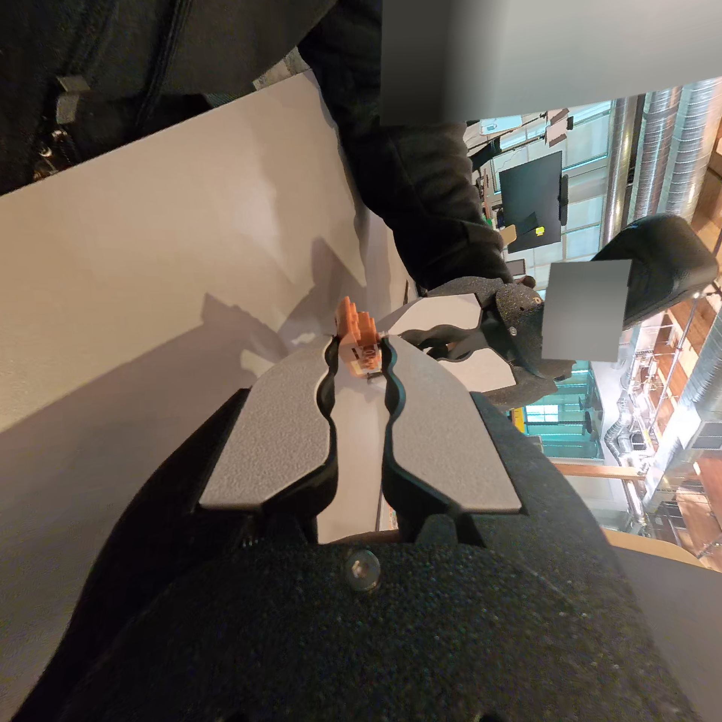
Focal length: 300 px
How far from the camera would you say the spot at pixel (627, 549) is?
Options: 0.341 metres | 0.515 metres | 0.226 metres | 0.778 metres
0.515 metres
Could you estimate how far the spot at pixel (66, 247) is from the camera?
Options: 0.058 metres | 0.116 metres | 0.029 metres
0.116 metres
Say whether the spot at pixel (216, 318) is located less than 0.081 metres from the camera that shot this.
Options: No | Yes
No
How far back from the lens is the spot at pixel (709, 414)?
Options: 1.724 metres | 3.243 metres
3.243 metres
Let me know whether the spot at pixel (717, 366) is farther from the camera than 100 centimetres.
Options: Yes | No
Yes
